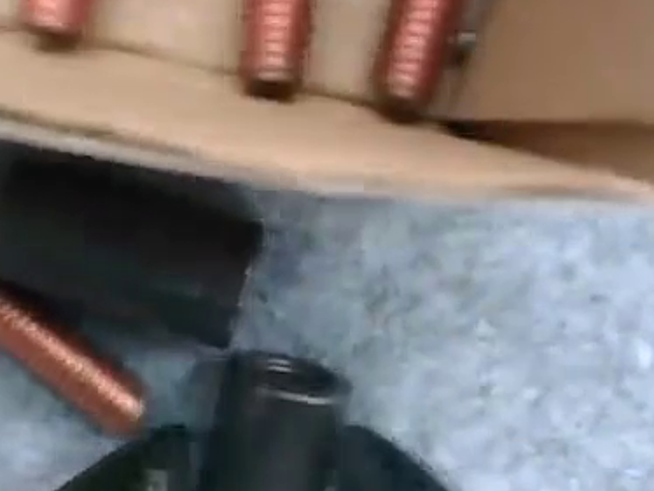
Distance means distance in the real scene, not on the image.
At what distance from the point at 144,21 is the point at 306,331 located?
0.05 m

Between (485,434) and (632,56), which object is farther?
(485,434)

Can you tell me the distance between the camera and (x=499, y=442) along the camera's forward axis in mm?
121

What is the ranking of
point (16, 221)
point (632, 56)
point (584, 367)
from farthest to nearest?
point (584, 367), point (16, 221), point (632, 56)

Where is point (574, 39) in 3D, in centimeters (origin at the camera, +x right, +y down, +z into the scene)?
(2.3, -2.0, 7.8)

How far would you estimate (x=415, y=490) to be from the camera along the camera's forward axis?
10.5 centimetres

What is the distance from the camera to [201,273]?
101mm

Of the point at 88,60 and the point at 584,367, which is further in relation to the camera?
the point at 584,367

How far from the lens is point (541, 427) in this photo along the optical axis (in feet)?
0.40

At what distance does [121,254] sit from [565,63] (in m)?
0.06

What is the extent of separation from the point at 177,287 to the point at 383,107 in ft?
0.12

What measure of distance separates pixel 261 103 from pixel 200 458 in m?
0.06

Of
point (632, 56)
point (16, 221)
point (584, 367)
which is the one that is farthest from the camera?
point (584, 367)

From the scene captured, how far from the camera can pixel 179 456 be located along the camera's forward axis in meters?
0.11

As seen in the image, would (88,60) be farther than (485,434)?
No

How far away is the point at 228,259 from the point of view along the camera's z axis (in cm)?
10.1

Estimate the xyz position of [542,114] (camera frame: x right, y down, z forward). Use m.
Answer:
(0.021, -0.013, 0.080)

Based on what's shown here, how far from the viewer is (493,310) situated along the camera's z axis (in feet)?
0.39

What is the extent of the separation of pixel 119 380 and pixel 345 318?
34 millimetres

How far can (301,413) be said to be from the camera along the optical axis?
100 mm

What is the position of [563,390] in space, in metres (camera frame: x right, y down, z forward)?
(0.036, 0.022, 0.120)

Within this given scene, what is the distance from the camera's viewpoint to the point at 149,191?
104 millimetres

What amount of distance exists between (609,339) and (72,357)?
0.258ft
